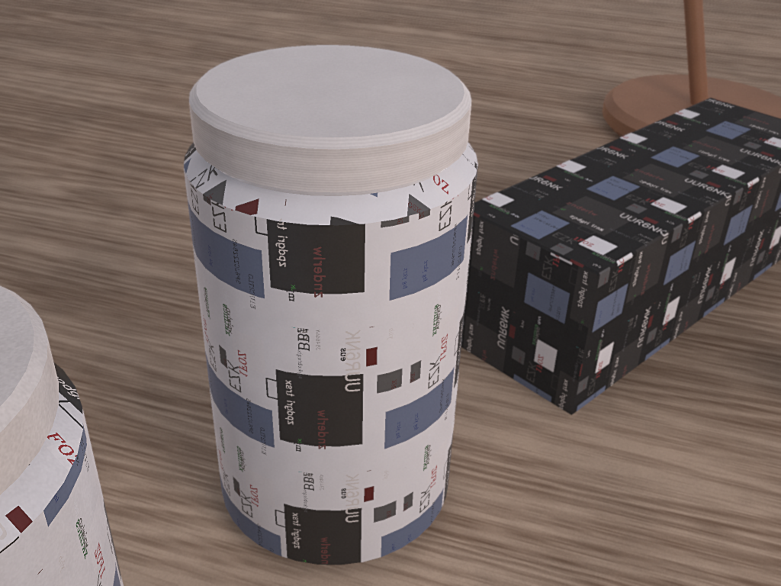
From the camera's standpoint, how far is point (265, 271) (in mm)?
208

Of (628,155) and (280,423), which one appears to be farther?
(628,155)

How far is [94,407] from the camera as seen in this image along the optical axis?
0.333 meters

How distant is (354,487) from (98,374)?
0.154 metres

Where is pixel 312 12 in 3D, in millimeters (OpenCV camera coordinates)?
(-77, -278, 827)

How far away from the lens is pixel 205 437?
1.051ft

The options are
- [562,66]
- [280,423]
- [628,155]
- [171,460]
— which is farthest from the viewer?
[562,66]

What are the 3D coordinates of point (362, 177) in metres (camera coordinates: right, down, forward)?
(-0.007, -0.027, 0.196)

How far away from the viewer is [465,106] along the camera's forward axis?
0.213 meters

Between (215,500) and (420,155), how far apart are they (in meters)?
0.158

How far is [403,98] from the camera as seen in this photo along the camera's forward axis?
21.4 cm

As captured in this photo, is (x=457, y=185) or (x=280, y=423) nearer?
(x=457, y=185)

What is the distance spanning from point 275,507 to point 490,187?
0.988 ft

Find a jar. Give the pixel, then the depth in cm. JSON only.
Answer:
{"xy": [332, 290], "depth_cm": 20.8}

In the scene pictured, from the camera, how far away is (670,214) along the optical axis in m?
0.339

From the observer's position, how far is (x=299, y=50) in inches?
9.61

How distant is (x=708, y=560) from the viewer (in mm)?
278

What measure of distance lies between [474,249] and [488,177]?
18.9 cm
